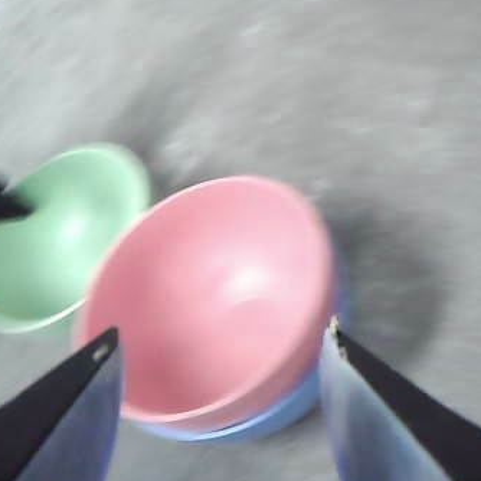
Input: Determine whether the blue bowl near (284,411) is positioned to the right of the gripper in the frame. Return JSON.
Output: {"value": true}
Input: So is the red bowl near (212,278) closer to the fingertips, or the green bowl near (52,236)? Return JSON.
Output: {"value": "red bowl"}
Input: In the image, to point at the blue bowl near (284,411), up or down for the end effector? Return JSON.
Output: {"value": "down"}
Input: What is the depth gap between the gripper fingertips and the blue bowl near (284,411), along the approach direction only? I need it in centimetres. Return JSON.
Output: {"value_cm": 14.5}
